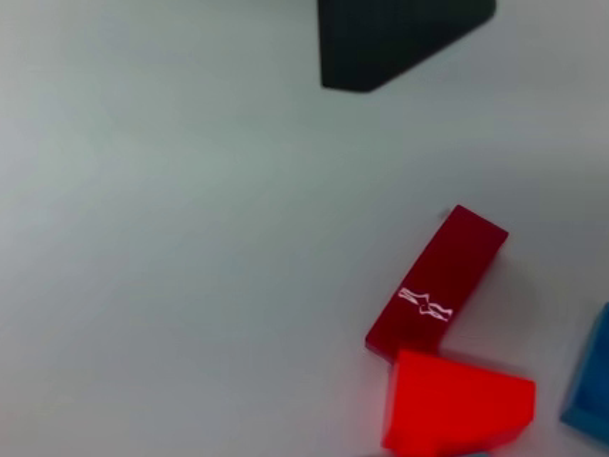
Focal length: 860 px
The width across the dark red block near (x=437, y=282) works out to 1.6 centimetres.
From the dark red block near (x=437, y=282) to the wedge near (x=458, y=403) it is 3.3 centimetres.
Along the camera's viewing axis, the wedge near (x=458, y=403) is 19.7 centimetres out.
